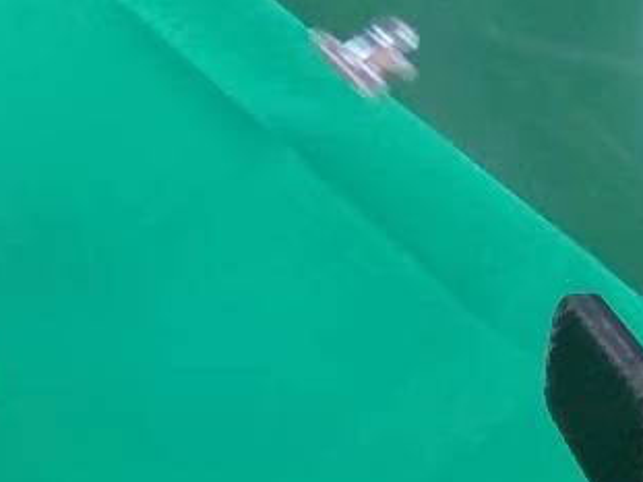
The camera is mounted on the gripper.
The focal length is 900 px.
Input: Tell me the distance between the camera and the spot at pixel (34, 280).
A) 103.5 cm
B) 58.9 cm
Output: B) 58.9 cm
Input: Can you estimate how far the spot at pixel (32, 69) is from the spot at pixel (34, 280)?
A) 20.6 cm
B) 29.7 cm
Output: A) 20.6 cm
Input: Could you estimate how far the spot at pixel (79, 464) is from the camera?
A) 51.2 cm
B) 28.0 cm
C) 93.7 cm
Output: A) 51.2 cm
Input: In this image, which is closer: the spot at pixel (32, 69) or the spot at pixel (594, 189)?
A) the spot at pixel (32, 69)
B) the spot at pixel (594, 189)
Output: B) the spot at pixel (594, 189)
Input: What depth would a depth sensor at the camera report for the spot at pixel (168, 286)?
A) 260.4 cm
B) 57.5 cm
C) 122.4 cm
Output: B) 57.5 cm
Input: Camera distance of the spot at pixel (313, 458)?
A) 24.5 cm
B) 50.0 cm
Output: B) 50.0 cm
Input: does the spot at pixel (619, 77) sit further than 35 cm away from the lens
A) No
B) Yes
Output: B) Yes
